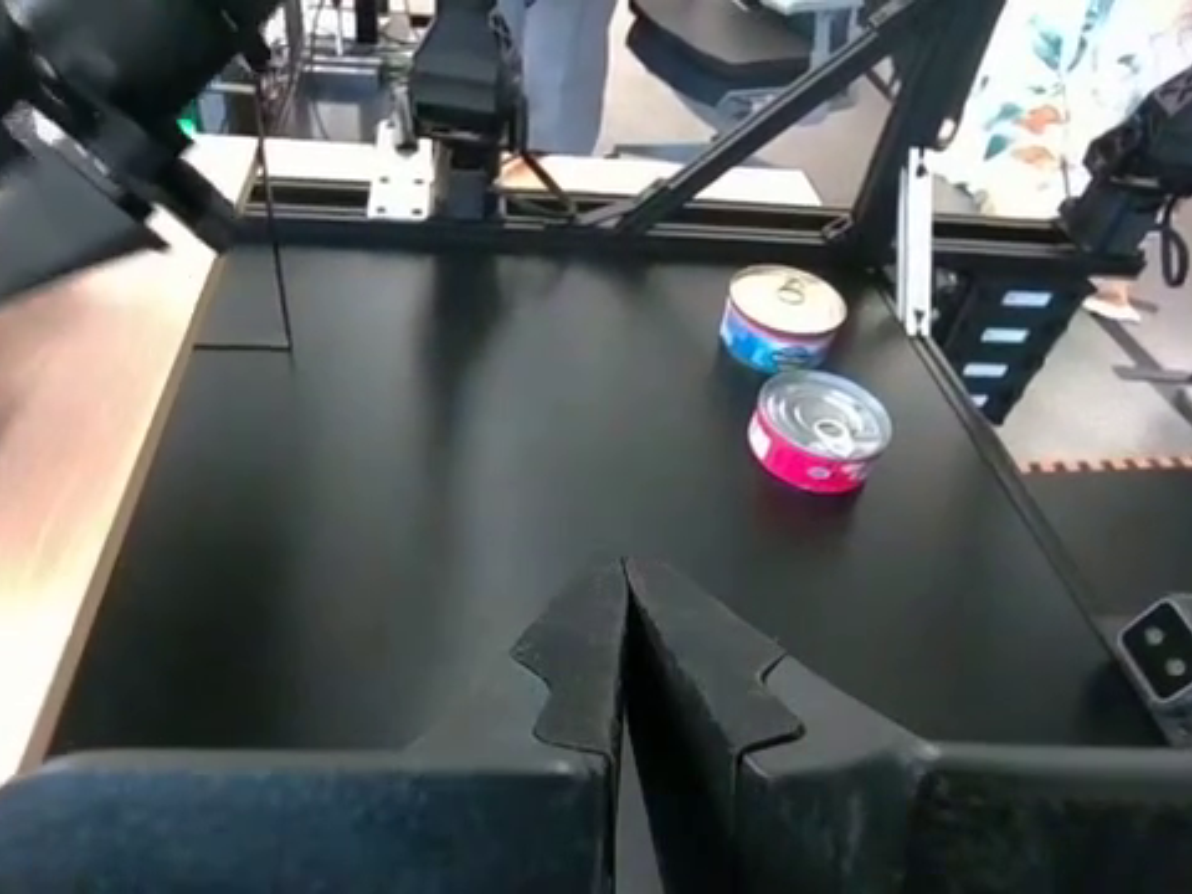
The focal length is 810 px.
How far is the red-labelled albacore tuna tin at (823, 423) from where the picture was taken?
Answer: The red-labelled albacore tuna tin at (823, 423) sits about 51.4 cm away.
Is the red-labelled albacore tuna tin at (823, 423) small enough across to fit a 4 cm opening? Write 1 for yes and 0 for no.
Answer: 0
